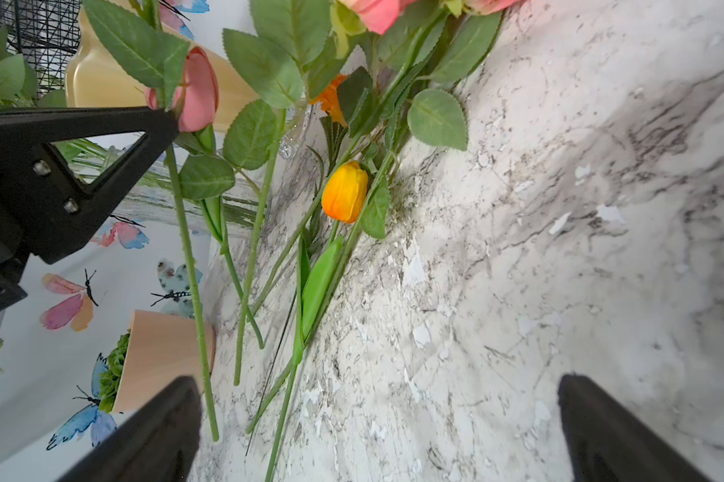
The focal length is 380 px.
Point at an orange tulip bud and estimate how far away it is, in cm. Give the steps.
Location: (346, 187)
Edges: (335, 219), (358, 164)
Size in pixels = sqrt((358 - 335)^2 + (219 - 164)^2) = 60 px
Real size ≈ 4.4 cm
Depth = focal length * real size / size in pixels = 380 * 4.4 / 60 = 27.9 cm
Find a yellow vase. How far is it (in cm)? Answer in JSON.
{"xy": [101, 85], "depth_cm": 34.1}
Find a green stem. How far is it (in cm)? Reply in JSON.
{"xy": [276, 447], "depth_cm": 34.7}
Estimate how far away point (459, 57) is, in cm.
23.2
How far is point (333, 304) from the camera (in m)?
0.316
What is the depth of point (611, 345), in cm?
13.7
